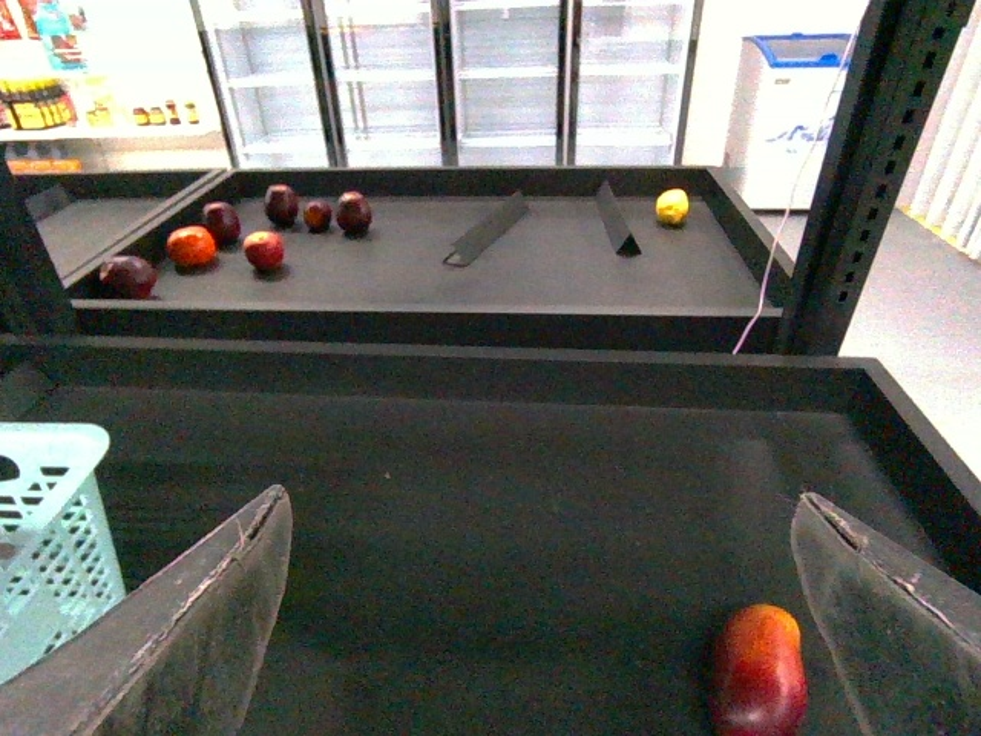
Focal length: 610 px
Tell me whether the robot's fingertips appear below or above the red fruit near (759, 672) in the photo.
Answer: Above
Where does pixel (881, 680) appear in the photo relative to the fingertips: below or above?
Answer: Below
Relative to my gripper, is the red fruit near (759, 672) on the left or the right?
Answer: Right
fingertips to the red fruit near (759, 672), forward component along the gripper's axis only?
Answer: 7.9 inches
